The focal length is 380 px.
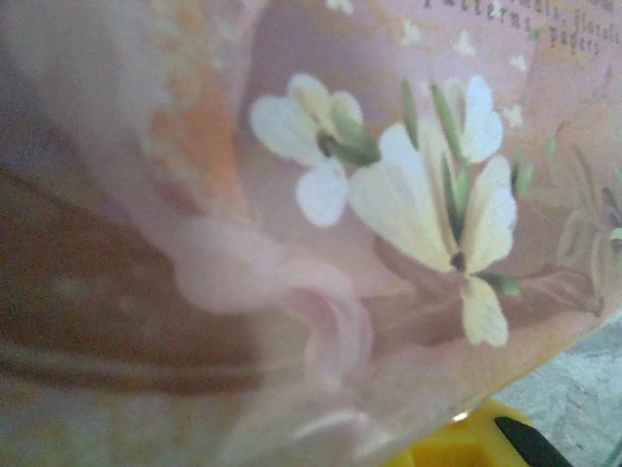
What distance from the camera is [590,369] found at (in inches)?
12.05

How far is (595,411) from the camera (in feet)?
1.030

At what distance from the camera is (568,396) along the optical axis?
285 millimetres

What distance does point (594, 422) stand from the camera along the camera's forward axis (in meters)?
0.313

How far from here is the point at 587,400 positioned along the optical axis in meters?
0.305

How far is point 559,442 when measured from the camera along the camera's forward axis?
0.914 ft

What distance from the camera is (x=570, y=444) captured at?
0.289 meters

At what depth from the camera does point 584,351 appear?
0.299m

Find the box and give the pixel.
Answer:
[389, 196]
